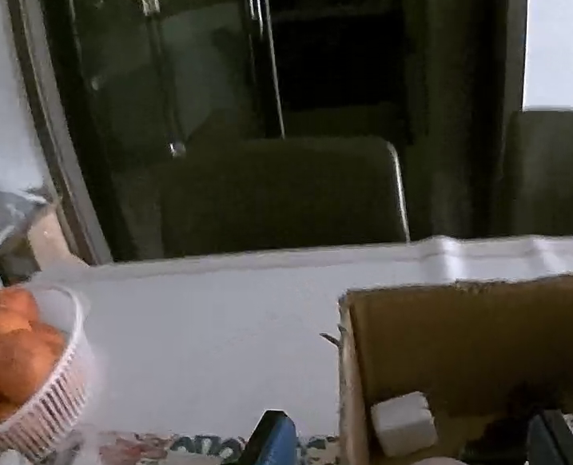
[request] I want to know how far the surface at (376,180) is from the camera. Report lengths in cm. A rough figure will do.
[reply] approximately 65 cm
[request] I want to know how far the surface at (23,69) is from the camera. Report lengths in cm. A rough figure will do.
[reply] approximately 143 cm
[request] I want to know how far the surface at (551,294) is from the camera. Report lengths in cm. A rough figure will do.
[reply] approximately 29 cm
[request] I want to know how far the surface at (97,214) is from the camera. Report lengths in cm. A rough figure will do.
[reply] approximately 181 cm
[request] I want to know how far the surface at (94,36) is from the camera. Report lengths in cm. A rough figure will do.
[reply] approximately 147 cm
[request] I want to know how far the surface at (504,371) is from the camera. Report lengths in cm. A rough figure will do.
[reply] approximately 34 cm
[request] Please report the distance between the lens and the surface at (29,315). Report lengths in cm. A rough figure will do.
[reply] approximately 53 cm
